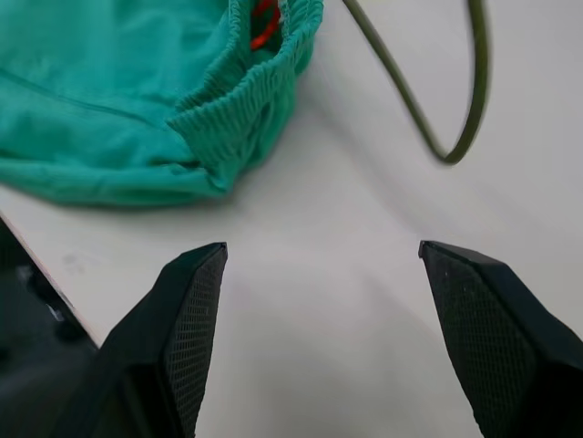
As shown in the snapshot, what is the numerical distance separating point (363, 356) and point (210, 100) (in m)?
0.115

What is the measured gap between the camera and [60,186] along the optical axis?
149 mm

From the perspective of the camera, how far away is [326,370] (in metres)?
0.123

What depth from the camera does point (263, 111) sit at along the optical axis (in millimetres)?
157

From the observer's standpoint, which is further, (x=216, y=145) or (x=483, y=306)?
(x=216, y=145)

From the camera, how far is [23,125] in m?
0.158

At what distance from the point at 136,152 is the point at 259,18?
3.61 inches

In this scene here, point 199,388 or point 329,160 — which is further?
point 329,160

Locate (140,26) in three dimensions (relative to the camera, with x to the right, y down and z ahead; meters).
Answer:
(-0.076, -0.100, 0.186)

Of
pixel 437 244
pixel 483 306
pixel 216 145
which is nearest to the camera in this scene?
pixel 483 306

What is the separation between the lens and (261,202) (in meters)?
0.163

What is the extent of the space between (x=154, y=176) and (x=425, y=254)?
11.0 cm

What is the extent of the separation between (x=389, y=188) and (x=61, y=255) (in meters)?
0.147

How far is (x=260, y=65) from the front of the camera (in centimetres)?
13.5

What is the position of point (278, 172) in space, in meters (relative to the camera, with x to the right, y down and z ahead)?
(-0.004, -0.022, 0.172)

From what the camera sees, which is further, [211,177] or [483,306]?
[211,177]

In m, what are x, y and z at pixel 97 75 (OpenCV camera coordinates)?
(-0.093, -0.071, 0.176)

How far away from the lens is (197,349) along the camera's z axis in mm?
73

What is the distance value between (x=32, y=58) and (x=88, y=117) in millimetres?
48

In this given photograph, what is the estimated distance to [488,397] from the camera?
0.222 ft

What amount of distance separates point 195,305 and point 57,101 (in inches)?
5.80

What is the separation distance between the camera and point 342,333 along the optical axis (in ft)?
0.434

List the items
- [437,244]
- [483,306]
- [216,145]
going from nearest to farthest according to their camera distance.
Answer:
[483,306] → [437,244] → [216,145]
